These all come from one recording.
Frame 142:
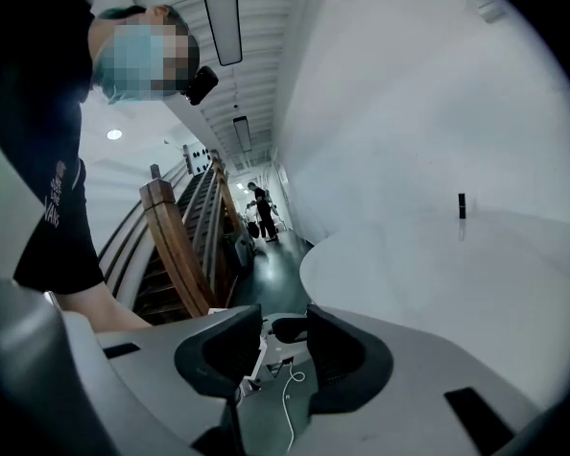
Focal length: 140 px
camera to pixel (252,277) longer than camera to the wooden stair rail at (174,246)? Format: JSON {"result": true}
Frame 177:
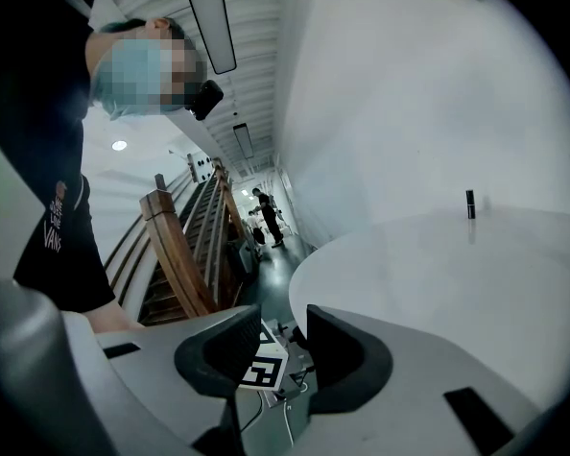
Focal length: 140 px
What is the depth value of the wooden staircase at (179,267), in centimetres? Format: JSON {"result_cm": 72}
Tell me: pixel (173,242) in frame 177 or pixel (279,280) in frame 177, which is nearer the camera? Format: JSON {"result": "pixel (173,242) in frame 177"}
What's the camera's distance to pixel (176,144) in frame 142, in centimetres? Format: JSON {"result_cm": 432}
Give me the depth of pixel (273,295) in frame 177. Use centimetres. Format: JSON {"result_cm": 167}
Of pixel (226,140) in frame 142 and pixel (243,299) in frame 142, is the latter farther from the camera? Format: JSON {"result": false}
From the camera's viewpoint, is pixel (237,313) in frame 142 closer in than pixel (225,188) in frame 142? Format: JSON {"result": true}
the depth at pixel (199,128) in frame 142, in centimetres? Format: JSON {"result_cm": 172}
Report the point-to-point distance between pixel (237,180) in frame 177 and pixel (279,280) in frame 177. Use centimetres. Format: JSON {"result_cm": 347}
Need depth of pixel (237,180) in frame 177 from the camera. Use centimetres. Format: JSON {"result_cm": 423}
